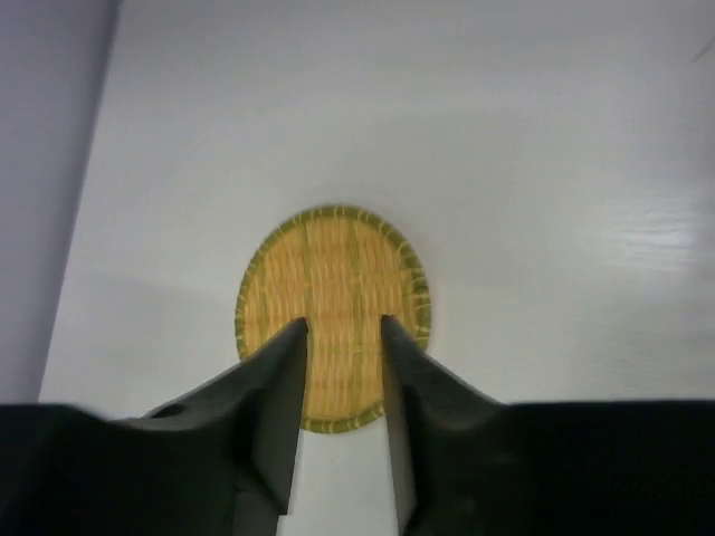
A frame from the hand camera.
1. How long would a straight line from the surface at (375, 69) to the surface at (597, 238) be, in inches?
Straight line: 9 in.
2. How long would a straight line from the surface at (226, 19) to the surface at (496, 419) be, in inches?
Straight line: 23 in.
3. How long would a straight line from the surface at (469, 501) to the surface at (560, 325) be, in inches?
Straight line: 11 in.
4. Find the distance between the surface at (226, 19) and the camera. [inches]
Depth: 20 in.
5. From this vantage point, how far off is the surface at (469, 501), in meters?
Estimated at 0.04 m.
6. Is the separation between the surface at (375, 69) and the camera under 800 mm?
Yep
